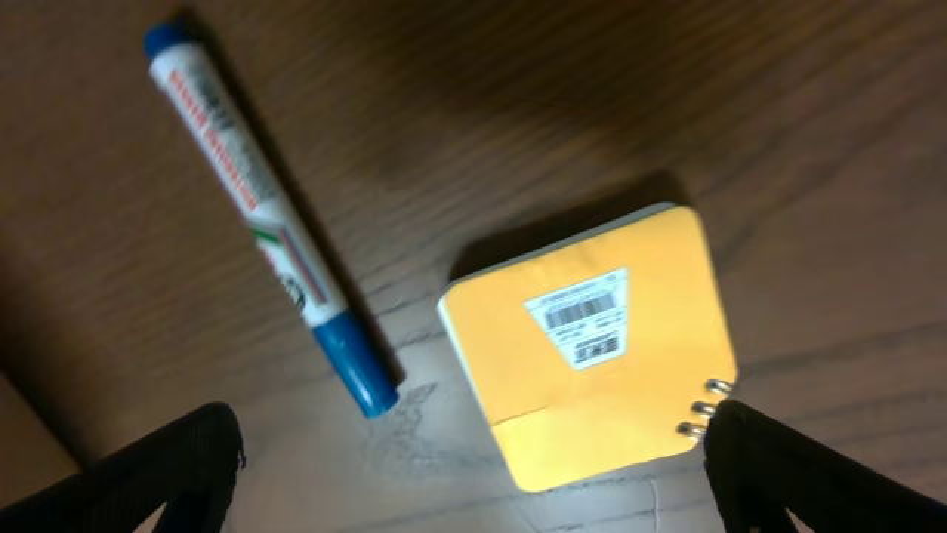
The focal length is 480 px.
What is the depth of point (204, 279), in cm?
17.3
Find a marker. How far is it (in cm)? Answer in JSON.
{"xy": [185, 76], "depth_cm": 13.9}
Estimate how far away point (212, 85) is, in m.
0.143
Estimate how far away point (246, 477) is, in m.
0.196
